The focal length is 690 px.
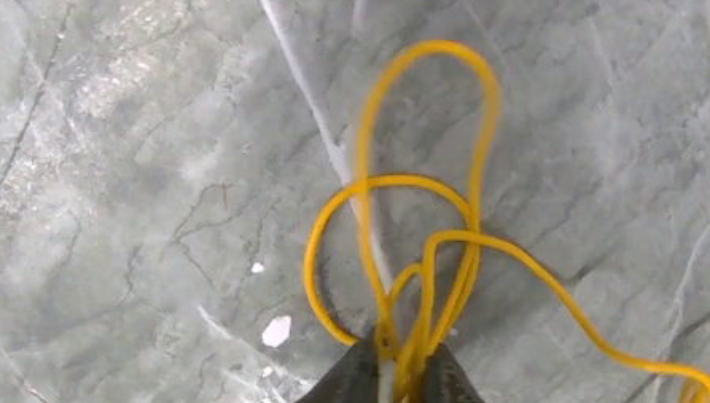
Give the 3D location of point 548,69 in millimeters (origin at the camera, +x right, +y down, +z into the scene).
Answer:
(36, -25, 128)

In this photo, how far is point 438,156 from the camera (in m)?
0.134

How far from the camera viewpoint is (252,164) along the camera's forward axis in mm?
134

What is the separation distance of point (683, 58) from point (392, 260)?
69 mm

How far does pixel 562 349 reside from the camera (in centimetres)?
15.1

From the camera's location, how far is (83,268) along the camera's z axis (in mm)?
140

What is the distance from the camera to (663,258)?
0.471 ft

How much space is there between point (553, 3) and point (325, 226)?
0.060 m

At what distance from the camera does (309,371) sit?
0.151m

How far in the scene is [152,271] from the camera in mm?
141

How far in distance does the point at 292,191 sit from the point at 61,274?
4.9 cm

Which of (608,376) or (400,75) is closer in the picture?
(400,75)

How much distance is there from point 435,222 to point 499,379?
0.043m

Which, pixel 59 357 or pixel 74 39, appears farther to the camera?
pixel 59 357

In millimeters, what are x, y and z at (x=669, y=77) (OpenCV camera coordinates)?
(61, -24, 129)

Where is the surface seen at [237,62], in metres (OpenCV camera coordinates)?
(-0.020, -0.024, 0.127)

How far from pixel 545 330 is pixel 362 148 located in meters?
0.059

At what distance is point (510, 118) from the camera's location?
0.432 feet

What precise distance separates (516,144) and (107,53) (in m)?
0.075

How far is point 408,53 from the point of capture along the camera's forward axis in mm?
127
